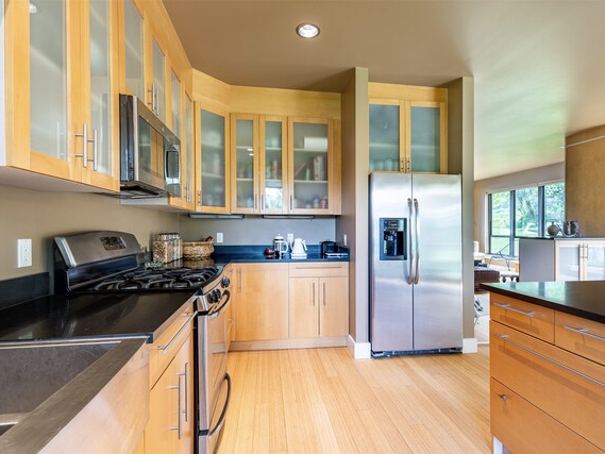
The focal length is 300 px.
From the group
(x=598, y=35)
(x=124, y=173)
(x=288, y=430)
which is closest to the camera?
(x=124, y=173)

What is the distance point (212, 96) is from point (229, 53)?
548mm

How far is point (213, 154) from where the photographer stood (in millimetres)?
3056

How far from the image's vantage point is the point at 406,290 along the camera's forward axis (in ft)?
9.10

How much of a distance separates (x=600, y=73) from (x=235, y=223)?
12.9 ft

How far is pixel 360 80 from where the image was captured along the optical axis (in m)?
2.77

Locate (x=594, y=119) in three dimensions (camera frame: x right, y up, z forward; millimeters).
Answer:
(3906, 1434, 3909)

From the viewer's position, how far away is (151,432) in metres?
0.94

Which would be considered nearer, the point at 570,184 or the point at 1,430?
the point at 1,430

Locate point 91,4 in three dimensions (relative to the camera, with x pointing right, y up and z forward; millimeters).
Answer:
(-815, 863, 1206)

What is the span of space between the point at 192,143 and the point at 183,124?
1.14 ft

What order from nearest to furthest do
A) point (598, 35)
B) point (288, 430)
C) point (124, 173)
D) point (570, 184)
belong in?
point (124, 173) → point (288, 430) → point (598, 35) → point (570, 184)

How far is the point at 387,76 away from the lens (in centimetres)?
291

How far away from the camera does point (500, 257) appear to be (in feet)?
24.6

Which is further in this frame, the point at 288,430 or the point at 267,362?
the point at 267,362

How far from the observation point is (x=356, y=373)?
2496 mm

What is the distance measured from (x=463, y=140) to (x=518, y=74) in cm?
79

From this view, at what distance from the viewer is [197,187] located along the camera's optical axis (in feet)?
9.44

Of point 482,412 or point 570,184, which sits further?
point 570,184

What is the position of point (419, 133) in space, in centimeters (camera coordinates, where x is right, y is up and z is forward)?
(124, 99, 315)

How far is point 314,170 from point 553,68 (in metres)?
2.40

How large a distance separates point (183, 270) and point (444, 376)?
2.20 metres

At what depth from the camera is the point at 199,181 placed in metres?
2.90
